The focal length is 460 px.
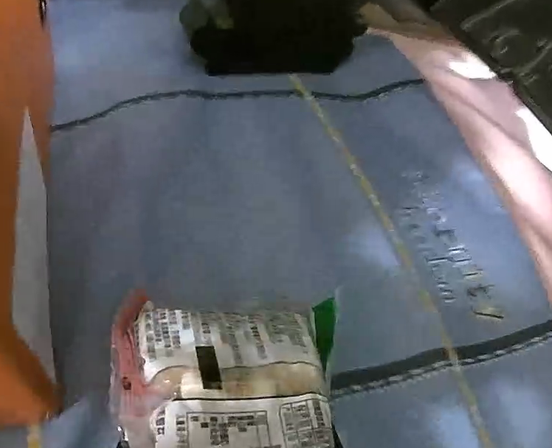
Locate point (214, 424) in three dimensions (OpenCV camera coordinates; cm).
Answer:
(-1.4, 4.5, 9.5)

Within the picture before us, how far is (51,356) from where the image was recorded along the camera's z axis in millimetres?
130

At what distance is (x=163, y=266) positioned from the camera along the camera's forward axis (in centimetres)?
16.3

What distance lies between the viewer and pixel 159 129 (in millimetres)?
202

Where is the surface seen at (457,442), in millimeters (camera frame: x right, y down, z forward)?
(67, 74, 140)

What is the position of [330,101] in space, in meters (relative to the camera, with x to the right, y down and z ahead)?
(0.031, -0.068, 0.244)

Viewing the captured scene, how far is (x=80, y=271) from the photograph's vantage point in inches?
6.09

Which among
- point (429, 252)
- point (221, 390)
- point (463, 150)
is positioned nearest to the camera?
point (221, 390)

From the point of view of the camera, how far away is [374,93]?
257 mm

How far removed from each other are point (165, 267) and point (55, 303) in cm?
4.3

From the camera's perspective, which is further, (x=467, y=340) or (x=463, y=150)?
(x=463, y=150)

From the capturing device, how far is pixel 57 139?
0.612 ft

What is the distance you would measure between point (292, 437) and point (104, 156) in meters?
0.141

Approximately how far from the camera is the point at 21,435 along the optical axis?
4.58 inches

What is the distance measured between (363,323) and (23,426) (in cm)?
12.4

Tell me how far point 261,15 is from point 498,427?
0.231 meters

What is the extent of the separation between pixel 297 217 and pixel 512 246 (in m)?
0.113

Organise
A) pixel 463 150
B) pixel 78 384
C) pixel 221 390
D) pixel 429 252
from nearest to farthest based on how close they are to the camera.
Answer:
1. pixel 221 390
2. pixel 78 384
3. pixel 429 252
4. pixel 463 150

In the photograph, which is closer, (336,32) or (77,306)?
(77,306)

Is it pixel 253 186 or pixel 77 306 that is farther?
pixel 253 186

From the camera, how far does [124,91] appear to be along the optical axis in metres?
0.215

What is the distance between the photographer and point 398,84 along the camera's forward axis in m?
0.269

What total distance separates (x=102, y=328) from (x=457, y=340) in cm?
13.4
